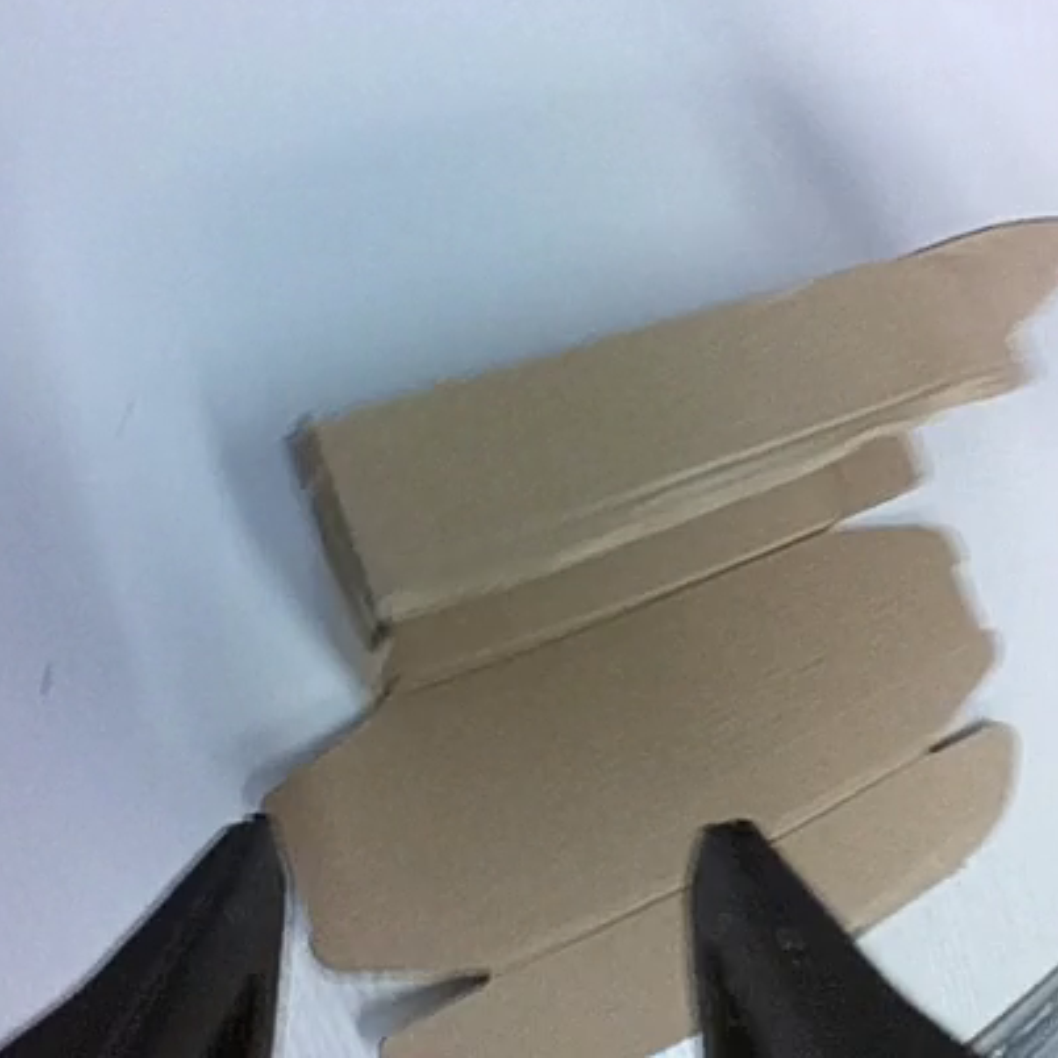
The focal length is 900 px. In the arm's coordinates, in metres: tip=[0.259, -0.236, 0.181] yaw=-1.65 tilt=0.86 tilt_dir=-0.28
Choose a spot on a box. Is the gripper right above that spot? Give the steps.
Box: pixel (651, 588)
Spot straight below the gripper: (357, 804)
Offset right in the picture ≈ 0.097 m
Offset up in the picture ≈ 0.073 m
Picture right, in the arm's axes = (cos(yaw), sin(yaw)) = (cos(-1.65), sin(-1.65)) = (-0.079, -0.997)
Picture up, in the arm's axes = (-sin(yaw), cos(yaw)) = (0.997, -0.079)
Move = offset right × picture right + offset up × picture up = 0.097 × (-0.079, -0.997) + 0.073 × (0.997, -0.079) = (0.065, -0.102) m
New position = tip + move = (0.259, -0.236) + (0.065, -0.102) = (0.324, -0.338) m
Length of the move = √(0.065² + (-0.102)²) = 0.121 m
Lined up (within 0.02 m)? 0.121 ≥ 0.02, so no
